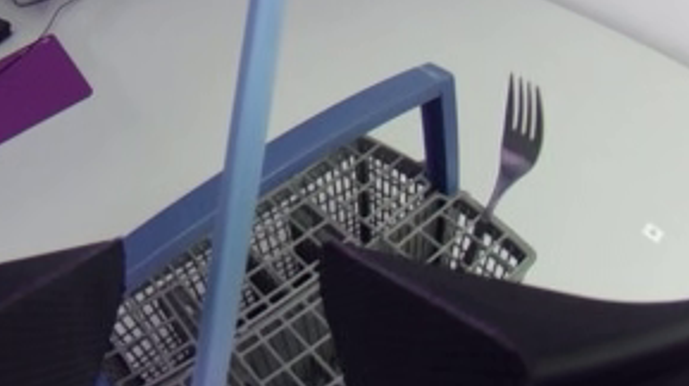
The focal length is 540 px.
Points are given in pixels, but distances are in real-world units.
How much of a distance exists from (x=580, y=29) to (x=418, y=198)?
0.45 meters

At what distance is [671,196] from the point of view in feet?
1.44

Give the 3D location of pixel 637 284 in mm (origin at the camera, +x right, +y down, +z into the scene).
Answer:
(238, 80, 388)

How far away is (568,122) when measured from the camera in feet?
1.71

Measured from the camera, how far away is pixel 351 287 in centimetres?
10.7

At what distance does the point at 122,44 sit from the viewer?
2.352ft

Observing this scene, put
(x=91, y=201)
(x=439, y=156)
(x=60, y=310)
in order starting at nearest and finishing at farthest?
(x=60, y=310) → (x=439, y=156) → (x=91, y=201)

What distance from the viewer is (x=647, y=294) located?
1.252 feet

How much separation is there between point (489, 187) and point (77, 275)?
0.43 meters

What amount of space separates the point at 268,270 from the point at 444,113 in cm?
12.4

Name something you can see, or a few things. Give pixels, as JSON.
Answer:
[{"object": "stick", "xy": [263, 67]}]

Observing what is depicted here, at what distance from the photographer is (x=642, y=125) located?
504 millimetres

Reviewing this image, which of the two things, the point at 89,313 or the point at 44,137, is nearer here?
the point at 89,313

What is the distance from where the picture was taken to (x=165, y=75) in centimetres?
64.6

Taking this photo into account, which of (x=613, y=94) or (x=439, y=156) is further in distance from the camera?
(x=613, y=94)

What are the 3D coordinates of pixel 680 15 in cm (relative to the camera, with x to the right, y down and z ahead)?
(42.1, -18.9, 54.3)

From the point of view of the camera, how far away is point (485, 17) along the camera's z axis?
666mm

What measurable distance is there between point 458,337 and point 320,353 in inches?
7.73
